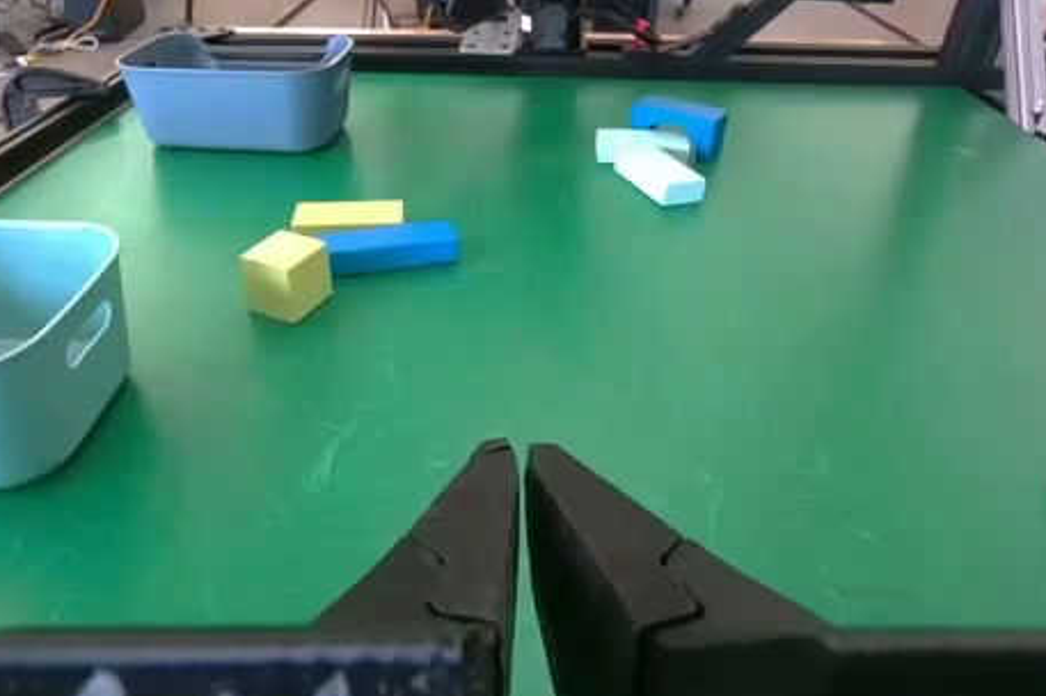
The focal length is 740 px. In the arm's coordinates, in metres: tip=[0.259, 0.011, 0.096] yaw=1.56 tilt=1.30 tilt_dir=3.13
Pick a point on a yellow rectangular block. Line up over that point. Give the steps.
Yellow rectangular block: at (282, 266)
Going straight down, the gripper lands: below the picture
Offset right in the picture ~ -0.104 m
Offset up in the picture ~ 0.271 m
Picture right, in the arm's axes = (cos(yaw), sin(yaw)) = (cos(1.56), sin(1.56)) = (0.011, 1.000)
Picture up, in the arm's axes = (-sin(yaw), cos(yaw)) = (-1.000, 0.011)
Move = offset right * picture right + offset up * picture up = -0.104 * (0.011, 1.000) + 0.271 * (-1.000, 0.011) = (-0.272, -0.101) m
Goal = tip + move = (0.259, 0.011) + (-0.272, -0.101) = (-0.013, -0.090) m
Length of the move = sqrt((-0.272)**2 + (-0.101)**2) = 0.290 m
Lined up already (within 0.02 m)? 0.290 >= 0.02, so no
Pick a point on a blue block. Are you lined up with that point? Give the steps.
Blue block: at (420, 243)
Going straight down, the gripper lands: below the picture
Offset right in the picture ~ -0.033 m
Offset up in the picture ~ 0.328 m
Picture right, in the arm's axes = (cos(yaw), sin(yaw)) = (cos(1.56), sin(1.56)) = (0.011, 1.000)
Picture up, in the arm's axes = (-sin(yaw), cos(yaw)) = (-1.000, 0.011)
Move = offset right * picture right + offset up * picture up = -0.033 * (0.011, 1.000) + 0.328 * (-1.000, 0.011) = (-0.328, -0.029) m
Goal = tip + move = (0.259, 0.011) + (-0.328, -0.029) = (-0.069, -0.018) m
Length of the move = sqrt((-0.328)**2 + (-0.029)**2) = 0.329 m
Lined up (within 0.02 m)? 0.329 >= 0.02, so no
